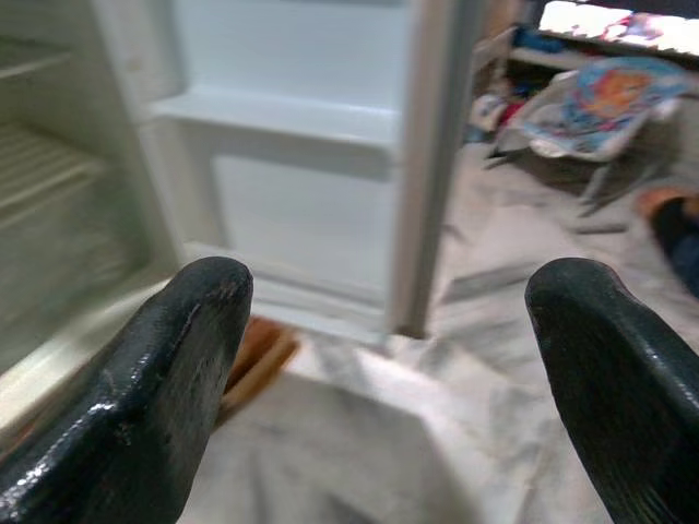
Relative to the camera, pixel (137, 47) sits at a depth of 21.4 inches.
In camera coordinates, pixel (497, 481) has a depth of 32.9 inches.
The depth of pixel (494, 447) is 34.6 inches.
